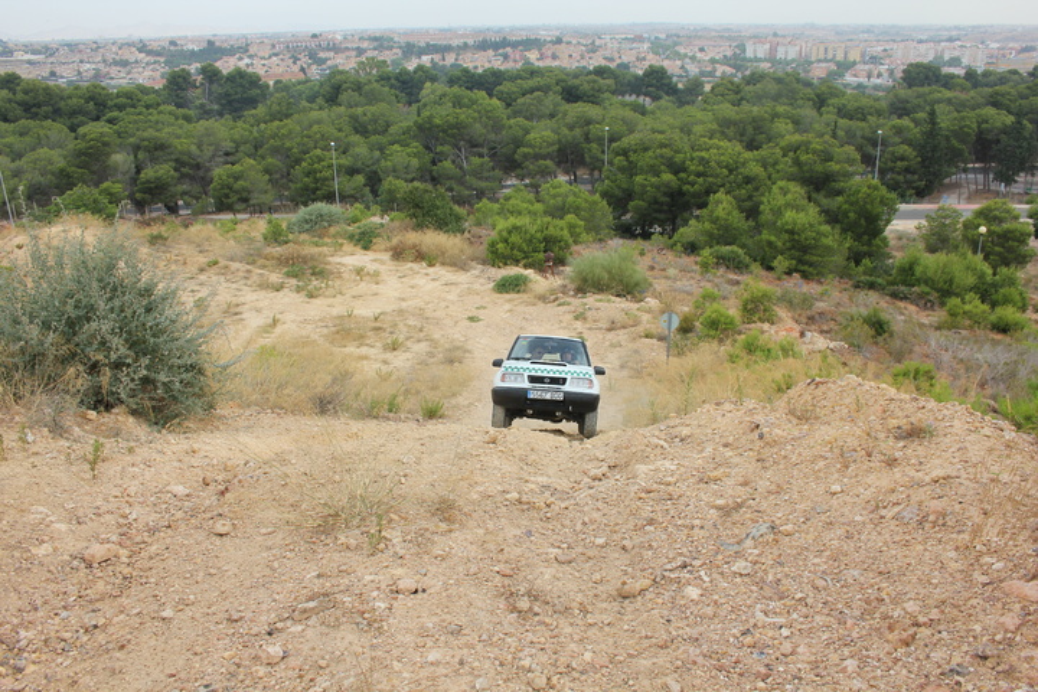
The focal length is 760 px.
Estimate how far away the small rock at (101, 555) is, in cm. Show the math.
Edges: (83, 559), (117, 545)
Actual size ≈ 23.3 cm
Size in pixels = sqrt((117 - 83)^2 + (559 - 545)^2) = 37 px
Depth = focal length * actual size / size in pixels = 760 * 23.3 / 37 = 478.6 cm
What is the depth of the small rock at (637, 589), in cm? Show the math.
Edges: (618, 587), (652, 585)
Actual size ≈ 21.1 cm
Size in pixels = sqrt((652 - 618)^2 + (587 - 585)^2) = 34 px
Depth = focal length * actual size / size in pixels = 760 * 21.1 / 34 = 471.6 cm
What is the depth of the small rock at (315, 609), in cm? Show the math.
Edges: (291, 616), (331, 599)
Actual size ≈ 24.5 cm
Size in pixels = sqrt((331 - 291)^2 + (616 - 599)^2) = 43 px
Depth = focal length * actual size / size in pixels = 760 * 24.5 / 43 = 433.0 cm
